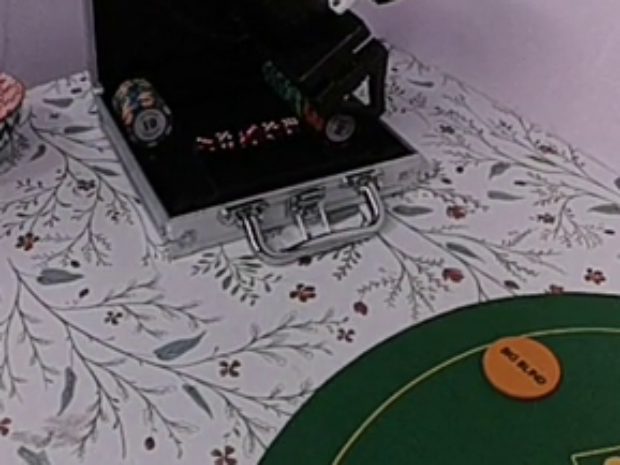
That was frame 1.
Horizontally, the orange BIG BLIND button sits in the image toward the right.
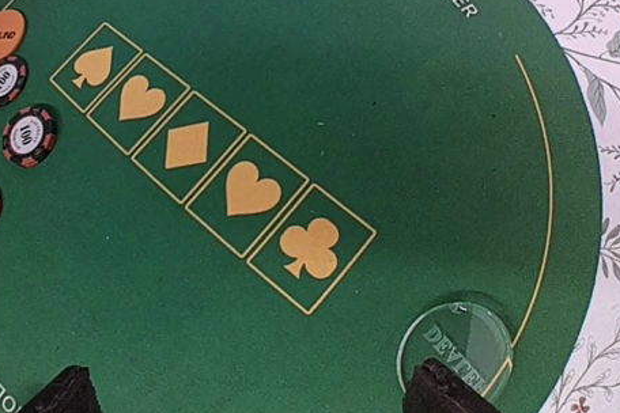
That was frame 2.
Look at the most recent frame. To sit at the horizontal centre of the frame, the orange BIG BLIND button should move right.
